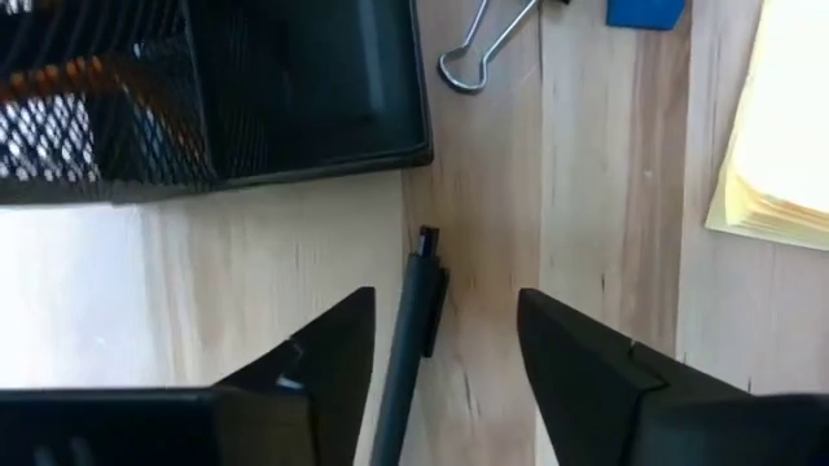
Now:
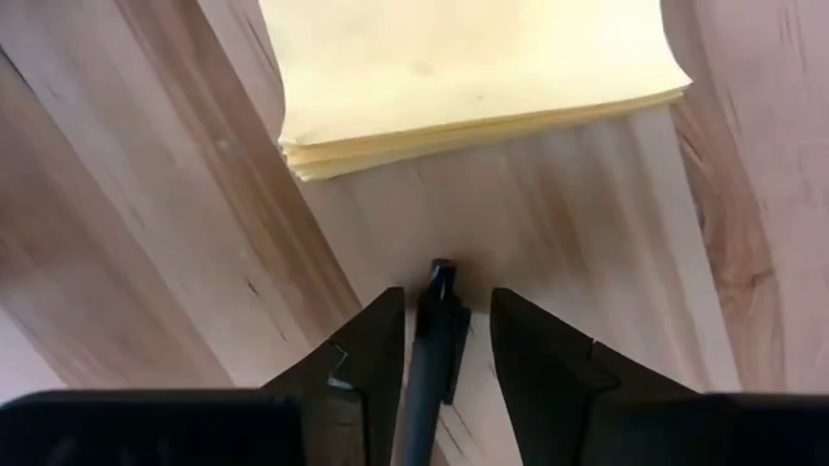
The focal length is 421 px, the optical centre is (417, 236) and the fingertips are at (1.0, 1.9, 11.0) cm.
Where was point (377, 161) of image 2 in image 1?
[767, 232]
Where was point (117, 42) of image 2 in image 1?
[619, 76]
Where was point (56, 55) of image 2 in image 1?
[573, 65]
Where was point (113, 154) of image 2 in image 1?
[566, 146]
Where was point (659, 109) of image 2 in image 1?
out of view
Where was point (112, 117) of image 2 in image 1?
[583, 121]
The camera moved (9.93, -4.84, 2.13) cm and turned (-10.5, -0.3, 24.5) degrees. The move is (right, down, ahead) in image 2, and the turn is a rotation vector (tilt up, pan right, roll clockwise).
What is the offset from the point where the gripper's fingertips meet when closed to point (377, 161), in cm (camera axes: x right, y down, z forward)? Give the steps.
In image 1: (767, 232)
Lens distortion: small
Without the rotation = (767, 232) rotated by (10.5, 0.3, -24.5) degrees = (737, 1)
Disparity in x = 737 - 377 = 360 px
Pixels from centre = 737 - 417 = 320 px
Depth = (focal length · move right - pixels from centre · move ahead) / disparity = (421 · 9.93 - 320 · 2.13) / 360 = (4180.53 - 681.6) / 360 = 3498.93 / 360 = 9.7 cm
Right of the camera = (x - centre x) · depth / focal length = (377 - 417) · 9.7 / 421 = -0.9 cm
Down from the camera = (y - centre y) · depth / focal length = (161 - 236) · 9.7 / 421 = -1.7 cm
Offset = (right, down, depth) - fingertips = (-0.9, -1.7, 9.7) - (1.0, 1.9, 11.0) = (-1.9, -3.6, -1.3) cm
Is that point where the fingertips would close? no
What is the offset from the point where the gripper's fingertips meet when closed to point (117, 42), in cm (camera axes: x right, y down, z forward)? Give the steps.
In image 1: (619, 76)
Lens distortion: small
Without the rotation = (619, 76) rotated by (10.5, 0.3, -24.5) degrees = (533, -100)
Disparity in x = 533 - 117 = 416 px
Pixels from centre = 533 - 417 = 116 px
Depth = (focal length · move right - pixels from centre · move ahead) / disparity = (421 · 9.93 - 116 · 2.13) / 416 = (4180.53 - 247.08) / 416 = 3933.45 / 416 = 9.5 cm
Right of the camera = (x - centre x) · depth / focal length = (117 - 417) · 9.5 / 421 = -6.8 cm
Down from the camera = (y - centre y) · depth / focal length = (42 - 236) · 9.5 / 421 = -4.4 cm
Offset = (right, down, depth) - fingertips = (-6.8, -4.4, 9.5) - (1.0, 1.9, 11.0) = (-7.8, -6.3, -1.5) cm
Is that point where the fingertips would close? no
